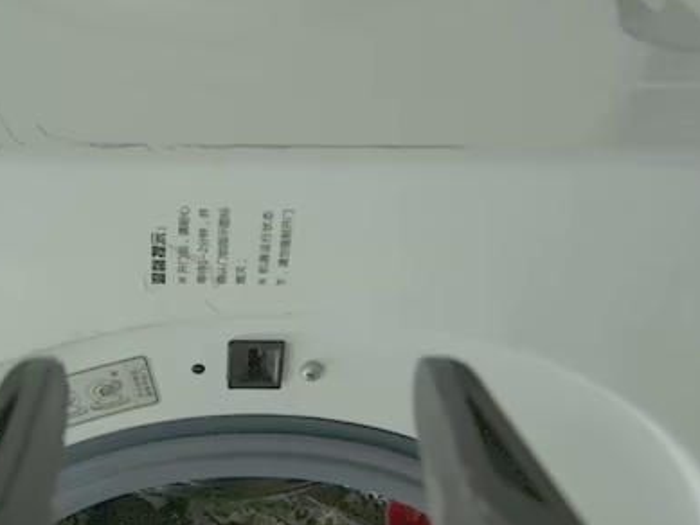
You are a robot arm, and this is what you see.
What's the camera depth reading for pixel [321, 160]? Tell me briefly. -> 11.1 inches or so.
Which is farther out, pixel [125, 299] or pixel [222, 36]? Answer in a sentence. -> The more distant is pixel [222, 36].
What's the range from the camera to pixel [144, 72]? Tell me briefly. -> Somewhere near 12.7 inches.
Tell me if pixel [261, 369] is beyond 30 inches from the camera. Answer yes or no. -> No.
